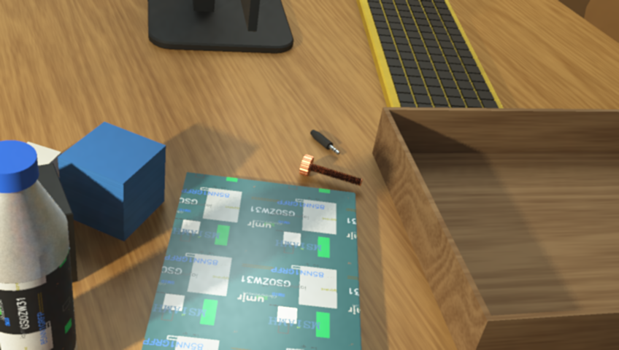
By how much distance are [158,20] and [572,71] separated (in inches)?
20.34

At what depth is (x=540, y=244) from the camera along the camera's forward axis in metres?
0.66

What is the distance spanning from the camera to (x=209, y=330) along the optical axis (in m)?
0.52

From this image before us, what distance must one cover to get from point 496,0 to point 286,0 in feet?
1.05

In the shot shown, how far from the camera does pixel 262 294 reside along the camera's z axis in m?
0.55

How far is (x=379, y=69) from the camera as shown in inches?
33.97

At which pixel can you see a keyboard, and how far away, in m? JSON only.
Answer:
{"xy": [424, 55], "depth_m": 0.890}

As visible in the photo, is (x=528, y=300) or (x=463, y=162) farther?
(x=463, y=162)

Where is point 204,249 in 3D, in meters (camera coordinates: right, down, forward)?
(-0.081, 0.058, 0.582)

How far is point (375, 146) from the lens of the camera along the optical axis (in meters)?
0.73

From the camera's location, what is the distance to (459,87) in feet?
2.76

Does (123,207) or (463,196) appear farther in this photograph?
(463,196)

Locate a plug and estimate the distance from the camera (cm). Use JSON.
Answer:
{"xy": [323, 141], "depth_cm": 73.7}

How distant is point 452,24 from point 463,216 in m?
0.38

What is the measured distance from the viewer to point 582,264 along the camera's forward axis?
25.60 inches

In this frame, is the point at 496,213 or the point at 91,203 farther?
the point at 496,213

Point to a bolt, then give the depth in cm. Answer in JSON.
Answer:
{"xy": [325, 171], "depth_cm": 69.2}

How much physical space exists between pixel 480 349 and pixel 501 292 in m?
0.09

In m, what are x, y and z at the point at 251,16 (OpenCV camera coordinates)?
(-0.049, -0.134, 0.636)

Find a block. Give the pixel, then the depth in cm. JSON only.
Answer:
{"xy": [113, 179], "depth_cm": 56.6}

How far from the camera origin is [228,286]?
555mm
